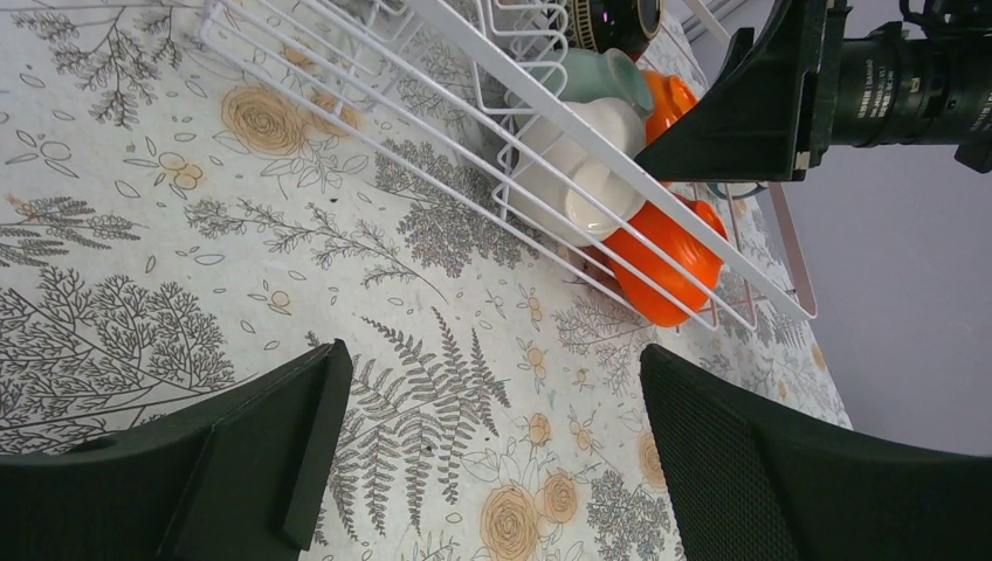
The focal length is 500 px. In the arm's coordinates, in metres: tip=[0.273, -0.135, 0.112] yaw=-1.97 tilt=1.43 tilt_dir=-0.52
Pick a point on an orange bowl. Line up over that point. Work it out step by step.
Orange bowl: at (687, 291)
Where the gripper would land: (338, 418)
Gap right in the image ~ 0.219 m
Gap up in the image ~ 0.115 m
Image right, in the arm's axes = (cos(yaw), sin(yaw)) = (cos(-1.97), sin(-1.97)) = (-0.389, -0.921)
Image up, in the arm's axes = (-sin(yaw), cos(yaw)) = (0.921, -0.389)
Move = gap right * image right + gap up * image up = 0.219 * (-0.389, -0.921) + 0.115 * (0.921, -0.389) = (0.021, -0.246) m
Goal = tip + move = (0.273, -0.135) + (0.021, -0.246) = (0.294, -0.381) m
Length of the move = sqrt(0.021**2 + (-0.246)**2) = 0.247 m
Lined up before moving (within 0.02 m)? 0.247 >= 0.02, so no
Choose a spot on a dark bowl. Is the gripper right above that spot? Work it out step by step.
Dark bowl: at (611, 23)
Where the gripper would land: (338, 418)
Gap right in the image ~ 0.129 m
Gap up in the image ~ 0.302 m
Image right, in the arm's axes = (cos(yaw), sin(yaw)) = (cos(-1.97), sin(-1.97)) = (-0.389, -0.921)
Image up, in the arm's axes = (-sin(yaw), cos(yaw)) = (0.921, -0.389)
Move = gap right * image right + gap up * image up = 0.129 * (-0.389, -0.921) + 0.302 * (0.921, -0.389) = (0.228, -0.236) m
Goal = tip + move = (0.273, -0.135) + (0.228, -0.236) = (0.501, -0.371) m
Length of the move = sqrt(0.228**2 + (-0.236)**2) = 0.328 m
Lined up (within 0.02 m)? 0.328 >= 0.02, so no
